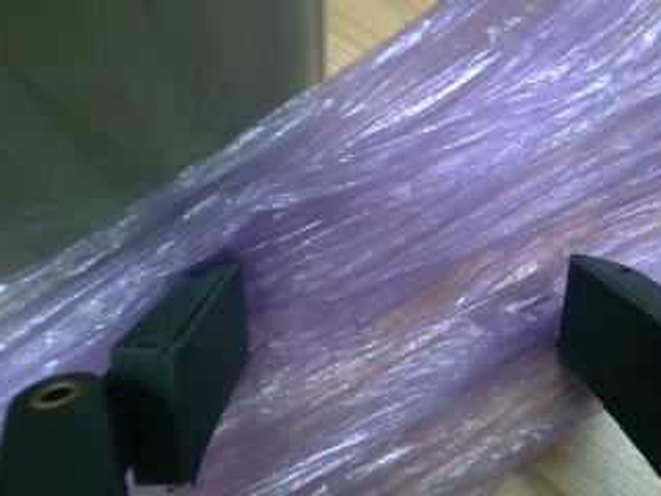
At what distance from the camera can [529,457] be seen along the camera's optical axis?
111mm

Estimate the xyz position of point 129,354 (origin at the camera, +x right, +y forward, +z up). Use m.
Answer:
(-0.028, 0.065, -0.015)

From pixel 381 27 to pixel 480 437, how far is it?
0.139 metres

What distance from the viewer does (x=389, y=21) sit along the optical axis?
163 millimetres

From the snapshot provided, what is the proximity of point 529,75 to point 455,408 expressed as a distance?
0.352 feet

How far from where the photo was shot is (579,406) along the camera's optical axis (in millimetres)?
94

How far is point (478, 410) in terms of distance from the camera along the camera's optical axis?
108 mm

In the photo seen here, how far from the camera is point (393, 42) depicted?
0.155 meters

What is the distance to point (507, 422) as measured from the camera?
11.1 cm

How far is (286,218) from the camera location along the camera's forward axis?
0.117 meters

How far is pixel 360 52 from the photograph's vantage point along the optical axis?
15.2cm

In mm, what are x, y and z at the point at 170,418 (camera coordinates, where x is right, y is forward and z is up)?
(-23, 66, -24)

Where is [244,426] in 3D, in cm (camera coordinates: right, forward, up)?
(-1.9, 10.0, -3.9)

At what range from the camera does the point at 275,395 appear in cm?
9.9
